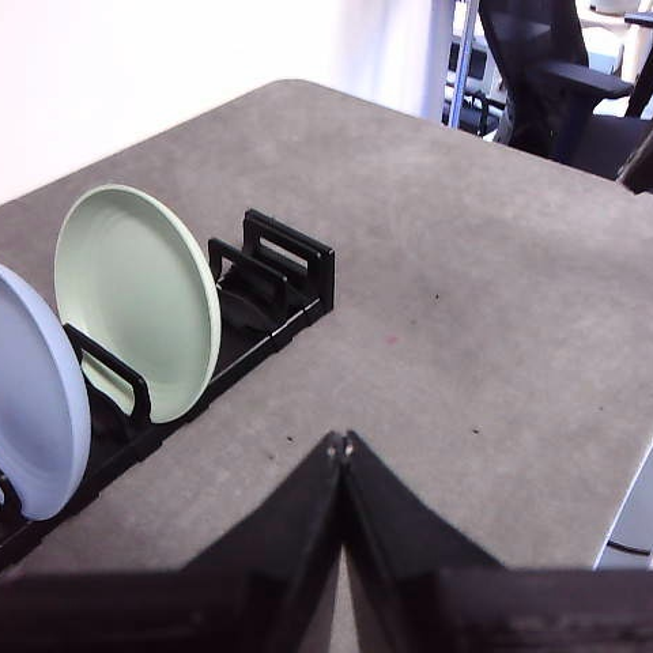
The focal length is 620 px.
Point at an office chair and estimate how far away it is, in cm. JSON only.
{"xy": [562, 82], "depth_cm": 133.6}
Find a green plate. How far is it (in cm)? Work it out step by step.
Pixel: (140, 299)
Edge pixels: (69, 213), (212, 372)
Size in pixels = sqrt((212 - 69)^2 + (372 - 213)^2) = 214 px
Real size ≈ 18.6 cm
Depth = focal length * real size / size in pixels = 620 * 18.6 / 214 = 53.9 cm
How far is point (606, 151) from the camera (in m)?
1.48
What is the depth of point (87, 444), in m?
0.41
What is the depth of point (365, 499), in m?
0.10
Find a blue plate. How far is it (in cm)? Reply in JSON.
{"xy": [2, 381], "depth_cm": 48.3}
